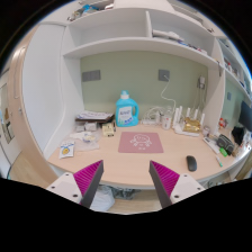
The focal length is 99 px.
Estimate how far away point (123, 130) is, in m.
0.727
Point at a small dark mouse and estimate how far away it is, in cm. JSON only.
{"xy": [191, 163], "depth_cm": 39.6}
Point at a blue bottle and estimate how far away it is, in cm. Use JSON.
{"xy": [127, 109], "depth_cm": 71.1}
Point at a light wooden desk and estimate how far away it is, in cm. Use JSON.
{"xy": [130, 166], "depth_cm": 44.5}
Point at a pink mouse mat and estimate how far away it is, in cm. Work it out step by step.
Pixel: (141, 142)
Endpoints: (119, 142), (160, 142)
Span in the image = 160 − 119 = 41 px
Real span ≈ 25.9 cm
Depth = focal length × real span / span in the image = 99 × 25.9 / 41 = 62.5 cm
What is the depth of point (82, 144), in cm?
56.5
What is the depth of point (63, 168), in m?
0.404
